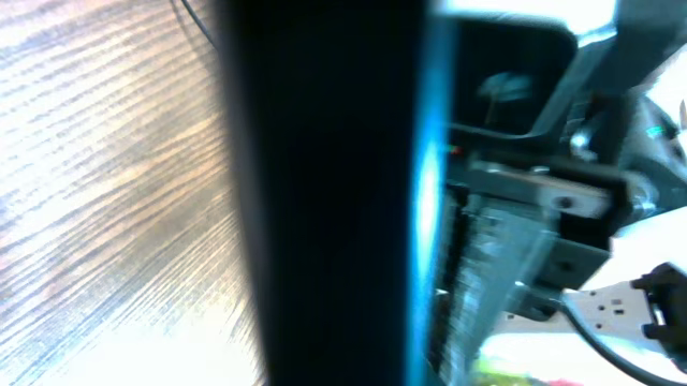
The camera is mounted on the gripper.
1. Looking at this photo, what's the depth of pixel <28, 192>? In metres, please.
0.223 metres
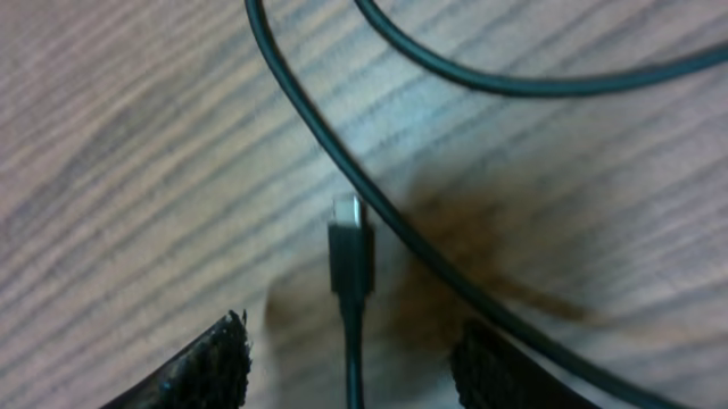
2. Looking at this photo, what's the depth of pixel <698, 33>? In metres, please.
0.092 metres
